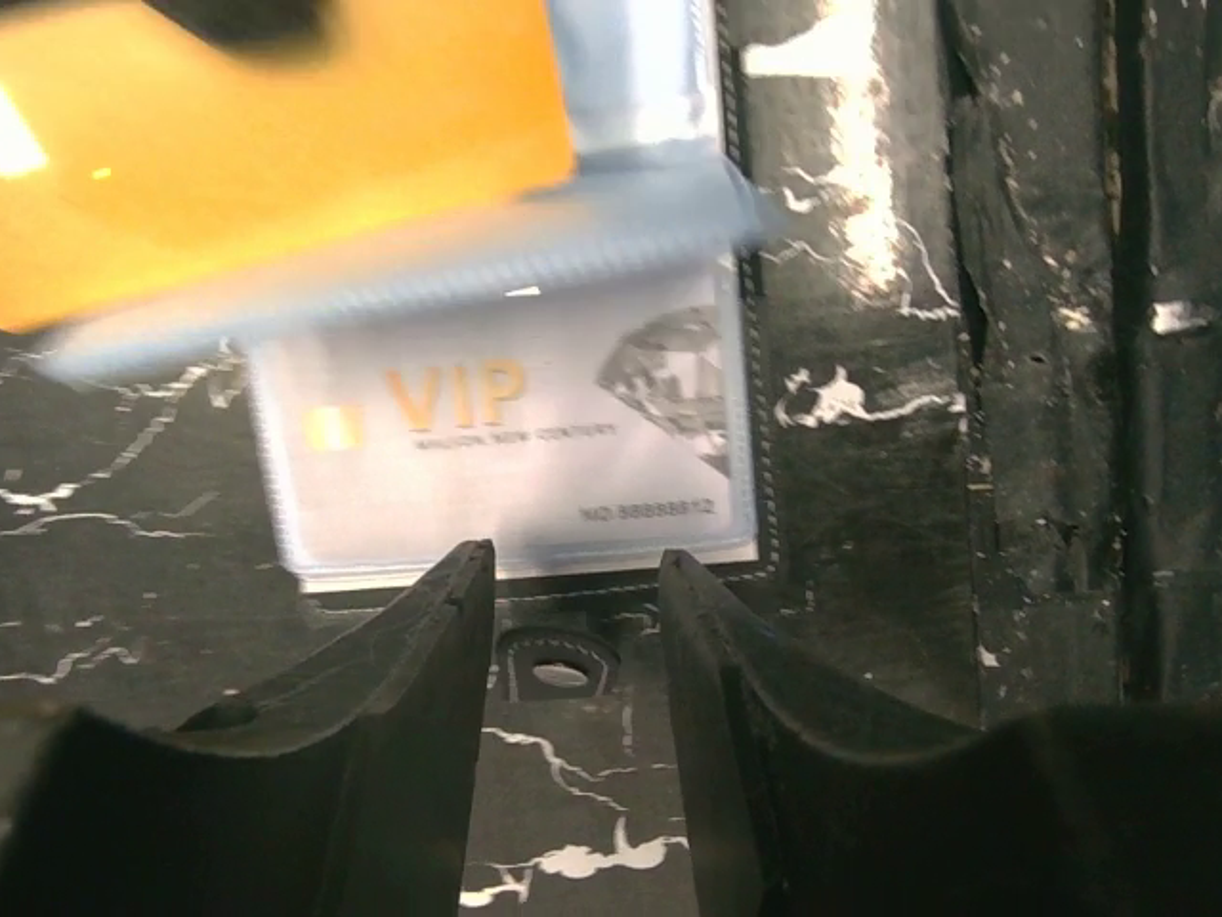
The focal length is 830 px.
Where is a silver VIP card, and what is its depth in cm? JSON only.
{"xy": [529, 421], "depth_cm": 15.5}
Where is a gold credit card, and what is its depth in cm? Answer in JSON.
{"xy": [107, 161], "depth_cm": 10.3}
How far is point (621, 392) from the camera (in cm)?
15.2
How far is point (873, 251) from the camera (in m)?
0.153
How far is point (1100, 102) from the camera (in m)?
0.151
